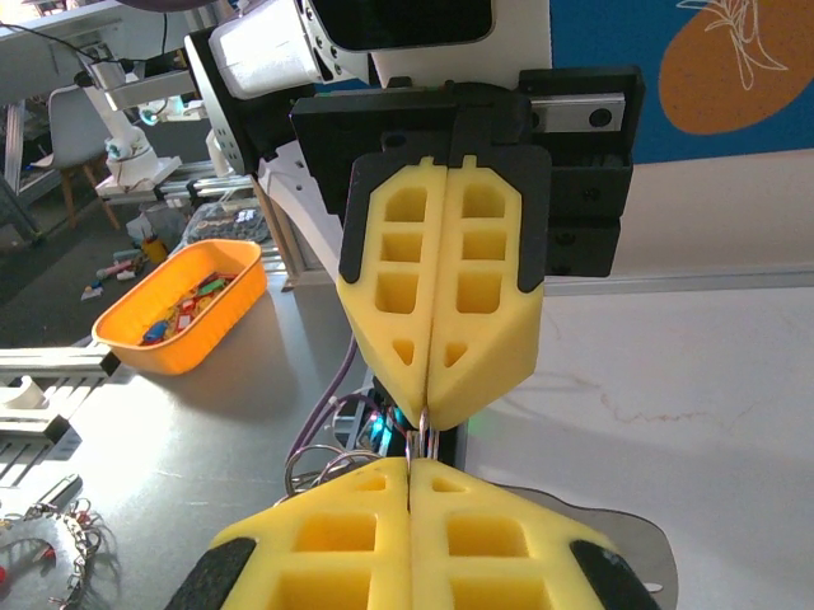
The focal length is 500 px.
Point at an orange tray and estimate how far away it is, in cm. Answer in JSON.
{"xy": [122, 324], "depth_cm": 70.7}
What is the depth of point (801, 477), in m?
0.425
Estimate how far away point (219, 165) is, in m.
1.148
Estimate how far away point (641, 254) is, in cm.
72.3
